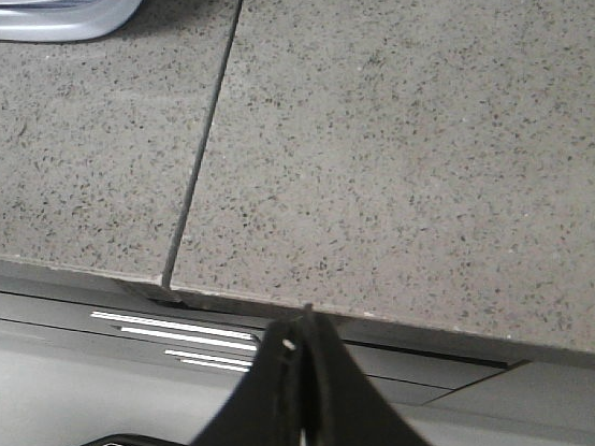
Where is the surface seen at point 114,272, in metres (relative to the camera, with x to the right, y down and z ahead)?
(-0.089, 0.024, 0.257)

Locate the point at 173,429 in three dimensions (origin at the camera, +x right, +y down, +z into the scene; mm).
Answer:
(-230, 382, 991)

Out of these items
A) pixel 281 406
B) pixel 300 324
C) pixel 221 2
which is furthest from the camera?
pixel 221 2

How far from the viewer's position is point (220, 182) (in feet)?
0.894

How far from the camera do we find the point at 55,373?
1.033 m

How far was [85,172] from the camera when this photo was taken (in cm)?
27.9

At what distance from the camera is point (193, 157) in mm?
279

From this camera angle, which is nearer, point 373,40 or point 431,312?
point 431,312

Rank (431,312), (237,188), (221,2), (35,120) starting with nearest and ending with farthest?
(431,312) < (237,188) < (35,120) < (221,2)

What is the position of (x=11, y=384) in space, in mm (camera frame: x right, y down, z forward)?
(-554, 311, 1030)

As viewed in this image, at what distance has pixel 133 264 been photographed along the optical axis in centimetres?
25.8

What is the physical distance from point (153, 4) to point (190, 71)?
57mm

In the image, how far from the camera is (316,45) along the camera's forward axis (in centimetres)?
30.1

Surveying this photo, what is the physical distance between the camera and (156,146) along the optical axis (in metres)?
0.283

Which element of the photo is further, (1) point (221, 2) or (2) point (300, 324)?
(1) point (221, 2)

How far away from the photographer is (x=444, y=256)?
25.1 centimetres

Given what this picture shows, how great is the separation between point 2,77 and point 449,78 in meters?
0.254

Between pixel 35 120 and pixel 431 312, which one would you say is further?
pixel 35 120

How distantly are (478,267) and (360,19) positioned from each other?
157mm

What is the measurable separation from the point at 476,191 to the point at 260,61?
13.8 centimetres

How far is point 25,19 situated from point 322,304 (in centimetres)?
23.0

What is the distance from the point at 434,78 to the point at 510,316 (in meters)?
0.131

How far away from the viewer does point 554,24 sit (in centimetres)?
29.7
